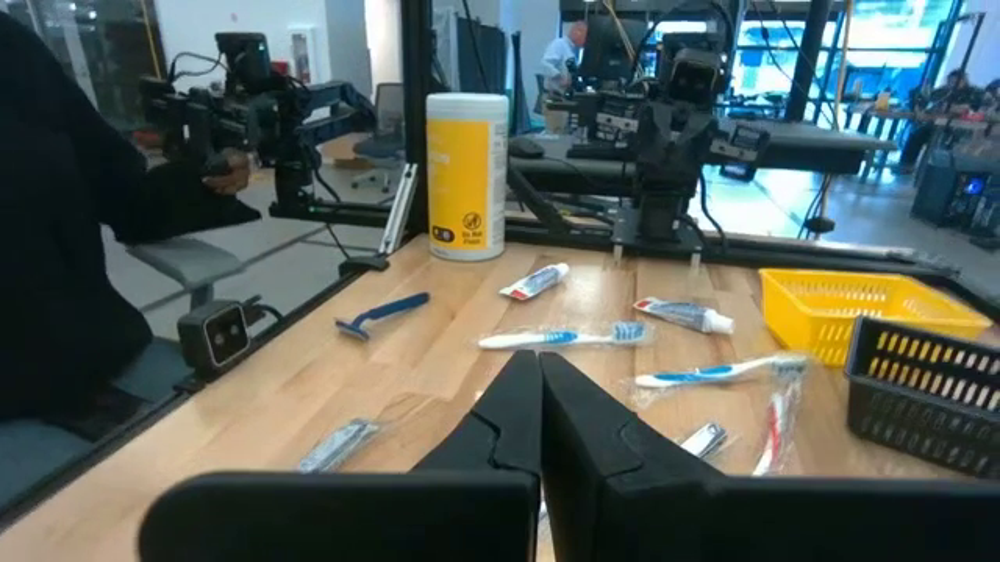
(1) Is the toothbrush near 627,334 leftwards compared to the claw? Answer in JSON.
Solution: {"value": false}
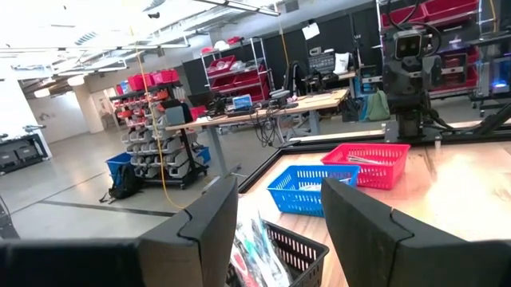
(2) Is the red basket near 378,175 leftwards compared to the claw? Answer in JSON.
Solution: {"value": false}
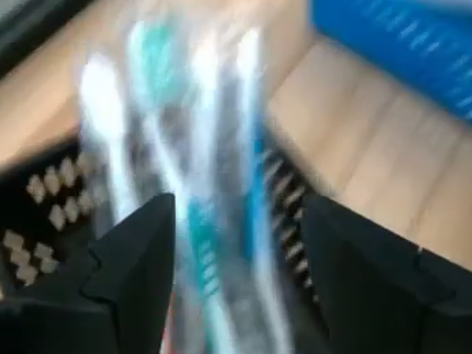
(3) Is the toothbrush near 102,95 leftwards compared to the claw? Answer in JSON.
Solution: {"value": true}
